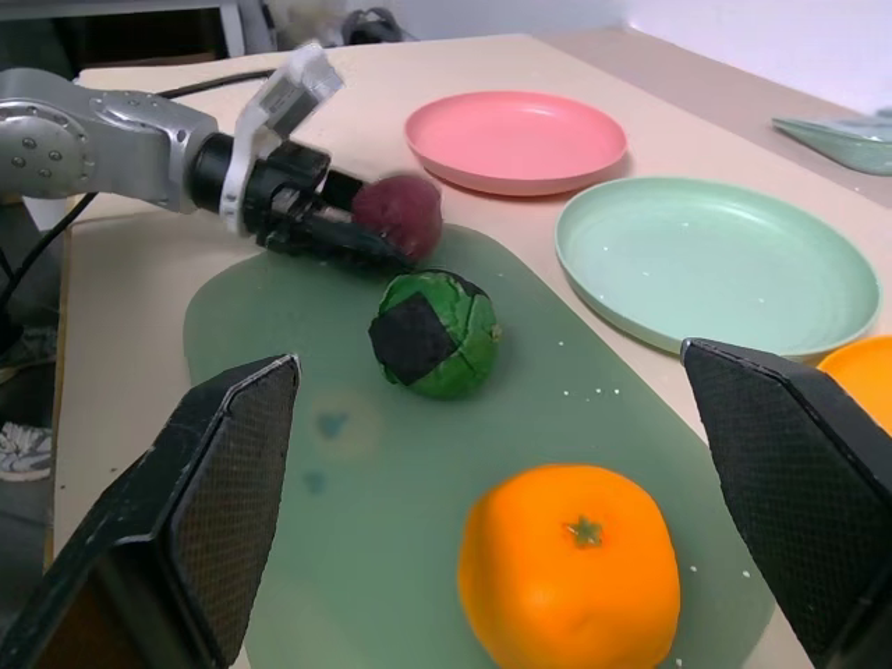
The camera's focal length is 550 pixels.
[request] Ignore everything else; how wide is the green ball at 435,333? Answer in a sentence.
[reply] Width-wise, the green ball at 435,333 comes in at 5.8 centimetres.
[request] depth from camera for the green ball at 435,333
Answer in a sentence.
[reply] The camera is separated from the green ball at 435,333 by 24.0 centimetres.
[request] Any idea how far the orange ball at 567,570 is from the green ball at 435,333? Answer in a sentence.
[reply] The distance from the orange ball at 567,570 to the green ball at 435,333 is 11.6 centimetres.
